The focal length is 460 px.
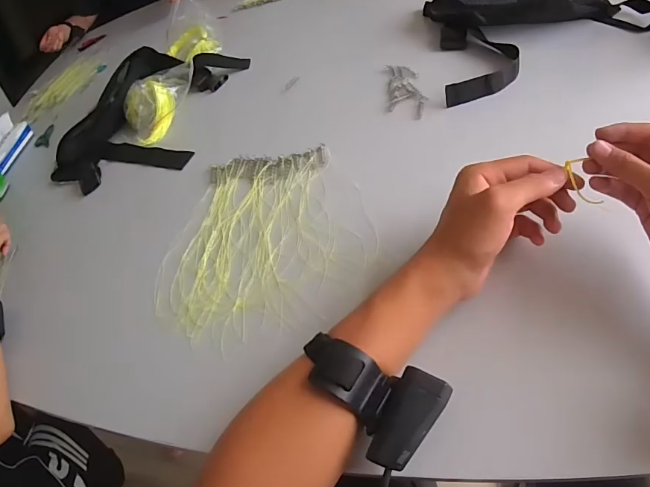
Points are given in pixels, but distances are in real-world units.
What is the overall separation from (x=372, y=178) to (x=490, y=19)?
0.324m

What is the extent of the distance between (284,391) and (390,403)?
70 mm

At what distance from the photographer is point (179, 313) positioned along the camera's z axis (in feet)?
1.461

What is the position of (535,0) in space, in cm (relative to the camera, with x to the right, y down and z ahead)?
(27.3, -37.1, 55.6)

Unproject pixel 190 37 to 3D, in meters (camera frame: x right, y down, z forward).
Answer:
(-0.272, -0.368, 0.755)

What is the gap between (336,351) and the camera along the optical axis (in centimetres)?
29.4

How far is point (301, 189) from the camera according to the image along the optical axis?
0.492 meters

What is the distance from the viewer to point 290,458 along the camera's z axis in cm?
26.6

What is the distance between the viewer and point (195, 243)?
0.496 metres

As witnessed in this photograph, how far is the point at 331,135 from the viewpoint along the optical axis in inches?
20.80

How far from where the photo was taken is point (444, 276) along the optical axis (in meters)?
0.315

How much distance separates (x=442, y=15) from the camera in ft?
1.972

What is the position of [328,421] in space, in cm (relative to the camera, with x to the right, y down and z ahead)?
(-0.2, 11.2, 27.9)

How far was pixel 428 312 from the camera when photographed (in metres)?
0.320
